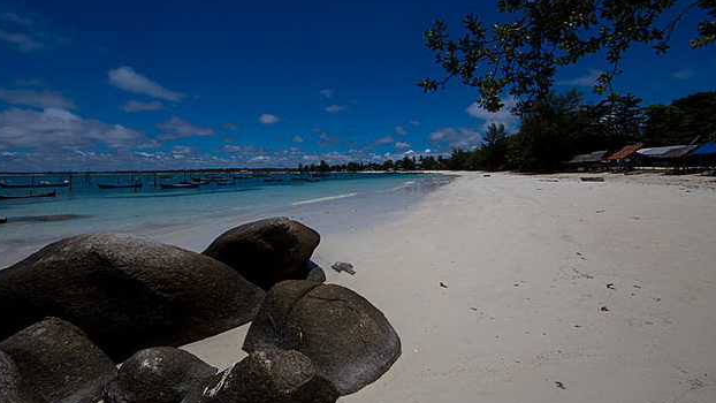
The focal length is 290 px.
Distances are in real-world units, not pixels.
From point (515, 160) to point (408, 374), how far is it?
68.9 m

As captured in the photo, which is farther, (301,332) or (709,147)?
(709,147)

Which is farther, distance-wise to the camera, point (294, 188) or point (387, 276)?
point (294, 188)

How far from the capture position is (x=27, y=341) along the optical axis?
2560 mm

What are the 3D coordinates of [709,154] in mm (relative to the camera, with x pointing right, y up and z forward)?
(34383, 4515, 28965)

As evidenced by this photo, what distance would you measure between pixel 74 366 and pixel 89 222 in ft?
51.5

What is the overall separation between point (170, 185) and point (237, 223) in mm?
48532

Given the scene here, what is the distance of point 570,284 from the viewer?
4.54 m

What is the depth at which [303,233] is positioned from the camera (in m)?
4.93

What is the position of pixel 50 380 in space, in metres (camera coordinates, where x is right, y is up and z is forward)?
(-2.69, -1.56, 2.54)

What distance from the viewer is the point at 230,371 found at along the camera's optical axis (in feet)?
6.67

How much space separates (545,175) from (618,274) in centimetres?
4660

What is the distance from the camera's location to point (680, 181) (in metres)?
20.9

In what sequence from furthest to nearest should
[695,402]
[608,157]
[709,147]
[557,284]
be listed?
[608,157] > [709,147] > [557,284] > [695,402]

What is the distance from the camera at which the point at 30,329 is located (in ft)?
8.71

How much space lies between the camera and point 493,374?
273 centimetres

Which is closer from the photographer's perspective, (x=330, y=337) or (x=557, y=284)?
(x=330, y=337)

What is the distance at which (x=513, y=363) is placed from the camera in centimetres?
285

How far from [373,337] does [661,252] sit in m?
6.20

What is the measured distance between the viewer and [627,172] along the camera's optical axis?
3465 cm

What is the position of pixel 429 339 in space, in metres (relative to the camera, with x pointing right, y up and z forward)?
(0.82, -1.58, 3.37)

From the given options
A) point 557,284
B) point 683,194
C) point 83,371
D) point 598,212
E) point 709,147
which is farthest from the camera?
point 709,147

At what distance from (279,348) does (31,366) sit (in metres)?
2.05
